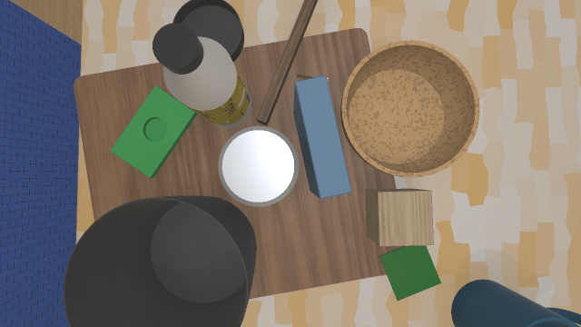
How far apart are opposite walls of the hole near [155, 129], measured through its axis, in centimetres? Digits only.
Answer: 2.8
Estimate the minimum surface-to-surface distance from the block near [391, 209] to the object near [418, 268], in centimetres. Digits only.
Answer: 0.7
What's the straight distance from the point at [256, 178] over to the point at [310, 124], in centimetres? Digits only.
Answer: 6.1
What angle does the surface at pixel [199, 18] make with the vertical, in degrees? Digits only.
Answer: 90
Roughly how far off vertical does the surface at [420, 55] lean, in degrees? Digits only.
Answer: 9
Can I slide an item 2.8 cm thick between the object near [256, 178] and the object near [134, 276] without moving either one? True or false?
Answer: false
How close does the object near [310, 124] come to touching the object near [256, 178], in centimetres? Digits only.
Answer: 0.9
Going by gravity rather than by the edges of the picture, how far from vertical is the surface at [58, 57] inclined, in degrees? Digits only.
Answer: 0
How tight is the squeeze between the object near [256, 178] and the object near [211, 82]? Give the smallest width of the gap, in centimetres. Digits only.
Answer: 2.9
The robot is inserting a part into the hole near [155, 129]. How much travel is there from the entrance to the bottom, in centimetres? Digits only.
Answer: 0.7
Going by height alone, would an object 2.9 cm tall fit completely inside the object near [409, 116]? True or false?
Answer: true
